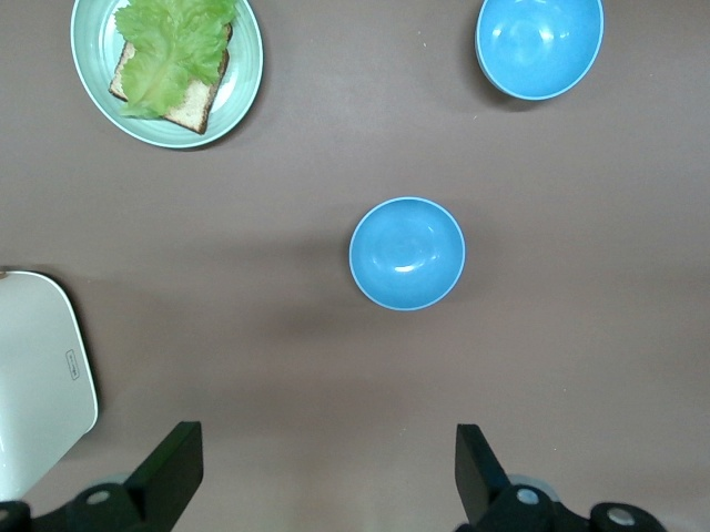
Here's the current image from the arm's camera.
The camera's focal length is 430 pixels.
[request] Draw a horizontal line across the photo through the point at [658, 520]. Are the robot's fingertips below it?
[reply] No.
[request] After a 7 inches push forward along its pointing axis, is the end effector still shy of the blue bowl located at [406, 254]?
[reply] Yes.
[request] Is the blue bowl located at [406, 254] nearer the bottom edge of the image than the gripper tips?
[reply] No.
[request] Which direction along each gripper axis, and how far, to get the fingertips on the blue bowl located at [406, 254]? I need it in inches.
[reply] 2.7 right, 2.0 up, 14.9 forward
